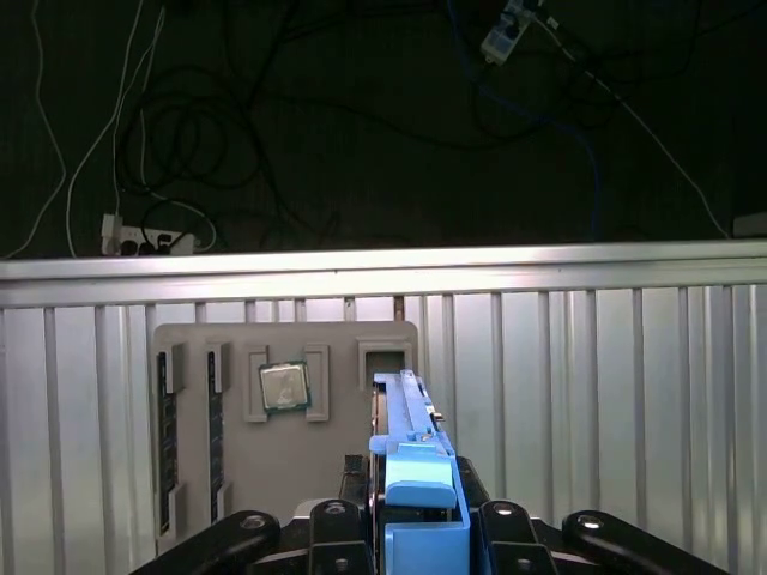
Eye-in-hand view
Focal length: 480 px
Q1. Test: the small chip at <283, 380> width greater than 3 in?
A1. No.

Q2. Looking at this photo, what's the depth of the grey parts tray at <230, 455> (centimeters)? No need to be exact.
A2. 37 cm, roughly.

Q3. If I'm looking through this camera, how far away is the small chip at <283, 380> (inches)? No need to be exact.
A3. Around 14 in.

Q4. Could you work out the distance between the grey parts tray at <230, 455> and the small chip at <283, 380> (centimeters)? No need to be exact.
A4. They're about 8 cm apart.

